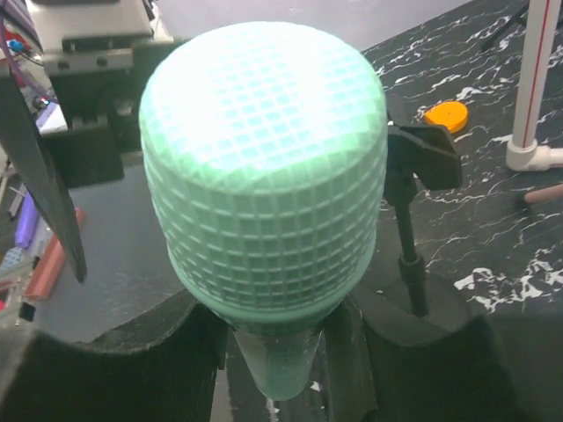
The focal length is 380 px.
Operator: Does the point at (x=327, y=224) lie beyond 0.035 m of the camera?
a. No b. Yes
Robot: b
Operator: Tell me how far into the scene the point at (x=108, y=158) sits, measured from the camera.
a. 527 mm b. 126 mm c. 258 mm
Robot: c
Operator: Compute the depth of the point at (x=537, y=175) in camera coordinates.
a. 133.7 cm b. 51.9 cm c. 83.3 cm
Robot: b
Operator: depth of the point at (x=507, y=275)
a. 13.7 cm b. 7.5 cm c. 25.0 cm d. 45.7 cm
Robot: d
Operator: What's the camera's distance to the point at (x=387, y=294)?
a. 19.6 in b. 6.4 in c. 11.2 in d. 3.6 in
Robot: a
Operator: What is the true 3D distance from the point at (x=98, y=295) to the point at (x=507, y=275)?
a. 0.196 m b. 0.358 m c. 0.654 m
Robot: c
